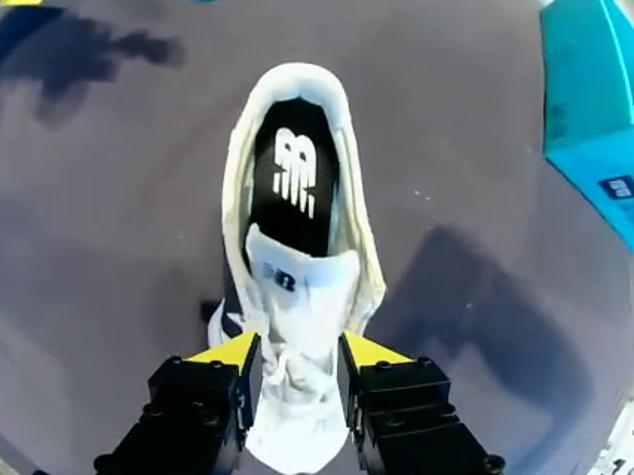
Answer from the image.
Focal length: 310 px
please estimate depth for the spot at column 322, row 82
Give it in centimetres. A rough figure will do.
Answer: 13
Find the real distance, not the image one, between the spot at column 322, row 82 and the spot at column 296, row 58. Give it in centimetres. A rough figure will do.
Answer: 14
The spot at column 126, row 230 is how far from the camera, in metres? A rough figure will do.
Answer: 0.22
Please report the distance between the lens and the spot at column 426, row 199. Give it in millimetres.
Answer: 266
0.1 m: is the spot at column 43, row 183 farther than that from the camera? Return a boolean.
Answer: True
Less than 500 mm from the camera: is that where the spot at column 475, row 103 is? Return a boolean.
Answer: True
